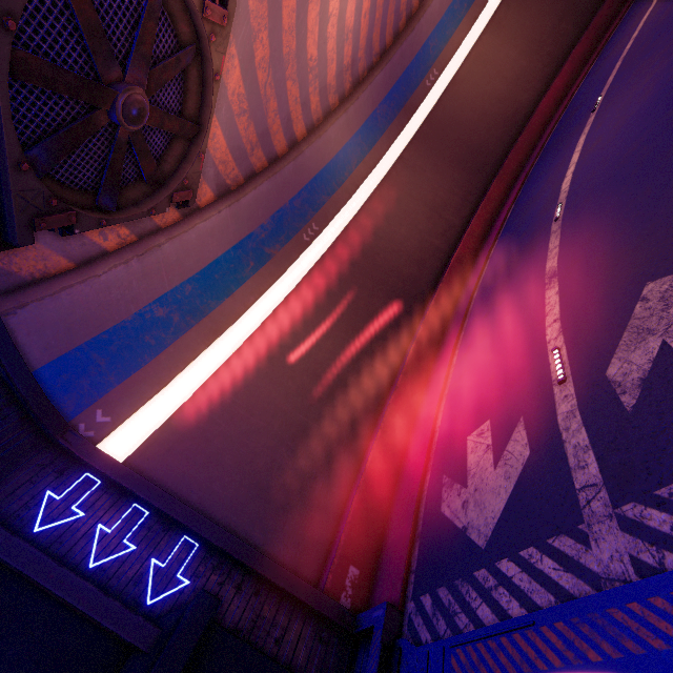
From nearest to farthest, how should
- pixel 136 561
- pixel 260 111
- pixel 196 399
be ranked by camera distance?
pixel 136 561
pixel 196 399
pixel 260 111

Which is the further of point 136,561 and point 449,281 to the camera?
point 449,281

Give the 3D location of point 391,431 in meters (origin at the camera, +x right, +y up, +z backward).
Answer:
(2.13, -3.68, -13.01)

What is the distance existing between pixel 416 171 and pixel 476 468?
67.1 feet

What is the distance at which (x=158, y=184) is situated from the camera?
9.73 m

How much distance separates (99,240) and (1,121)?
4372 millimetres

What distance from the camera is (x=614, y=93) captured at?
1503 centimetres

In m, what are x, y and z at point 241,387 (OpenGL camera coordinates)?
(-3.49, -1.87, -12.35)

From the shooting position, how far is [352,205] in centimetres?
2100

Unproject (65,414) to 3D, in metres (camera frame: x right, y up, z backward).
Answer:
(-7.04, -2.04, -8.75)

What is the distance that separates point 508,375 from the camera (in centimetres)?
934

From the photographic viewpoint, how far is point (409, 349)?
16.1 metres

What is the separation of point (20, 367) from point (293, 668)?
29.5 feet

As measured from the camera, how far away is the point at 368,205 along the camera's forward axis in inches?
820

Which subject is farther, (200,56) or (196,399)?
(196,399)

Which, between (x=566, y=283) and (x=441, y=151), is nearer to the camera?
(x=566, y=283)

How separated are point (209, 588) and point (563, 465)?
794cm

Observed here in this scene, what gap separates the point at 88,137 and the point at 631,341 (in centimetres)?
1155

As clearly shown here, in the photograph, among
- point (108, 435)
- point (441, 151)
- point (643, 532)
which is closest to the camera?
point (643, 532)

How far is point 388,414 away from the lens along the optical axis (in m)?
13.5

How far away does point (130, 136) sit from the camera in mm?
8000

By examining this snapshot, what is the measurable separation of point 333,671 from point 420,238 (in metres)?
19.7

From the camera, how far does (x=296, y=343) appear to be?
14617 mm
